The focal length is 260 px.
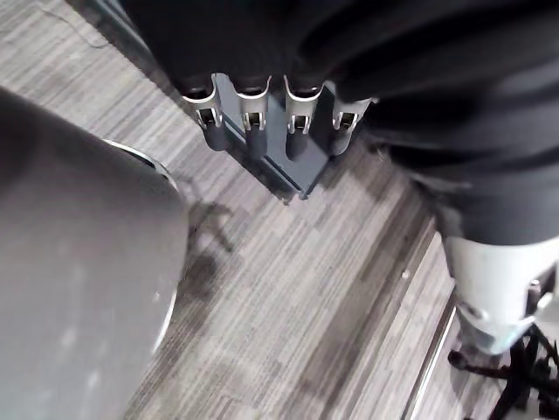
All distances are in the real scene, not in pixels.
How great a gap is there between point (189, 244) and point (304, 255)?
0.995 ft

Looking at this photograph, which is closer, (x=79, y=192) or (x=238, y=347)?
(x=79, y=192)

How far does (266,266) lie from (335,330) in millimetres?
297

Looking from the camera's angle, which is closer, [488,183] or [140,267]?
[488,183]

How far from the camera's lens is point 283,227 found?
70.9 cm

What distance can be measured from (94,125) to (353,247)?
2.299 ft

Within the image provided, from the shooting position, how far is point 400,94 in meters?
0.063

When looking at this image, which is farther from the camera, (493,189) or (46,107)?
(46,107)

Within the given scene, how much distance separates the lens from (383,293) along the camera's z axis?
871mm

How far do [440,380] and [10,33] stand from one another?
153.2 cm

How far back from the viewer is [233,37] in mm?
68

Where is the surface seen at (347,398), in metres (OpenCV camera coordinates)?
(0.173, 0.535, 0.795)

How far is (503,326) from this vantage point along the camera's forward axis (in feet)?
0.378

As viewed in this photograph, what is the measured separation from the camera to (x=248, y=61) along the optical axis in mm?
75

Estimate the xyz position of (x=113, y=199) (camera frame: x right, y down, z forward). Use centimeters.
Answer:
(-8.5, -0.9, 12.9)

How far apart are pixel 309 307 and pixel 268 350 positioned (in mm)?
154

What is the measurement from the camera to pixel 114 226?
12.6 cm

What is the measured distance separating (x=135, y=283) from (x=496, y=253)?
159 mm

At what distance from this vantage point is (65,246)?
102 mm

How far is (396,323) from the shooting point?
0.895 m

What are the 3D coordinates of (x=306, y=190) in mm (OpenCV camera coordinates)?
(39, -62, 593)

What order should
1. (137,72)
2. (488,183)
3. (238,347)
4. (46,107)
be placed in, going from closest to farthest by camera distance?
(488,183)
(46,107)
(137,72)
(238,347)

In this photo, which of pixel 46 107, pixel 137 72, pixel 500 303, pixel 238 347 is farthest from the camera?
pixel 238 347
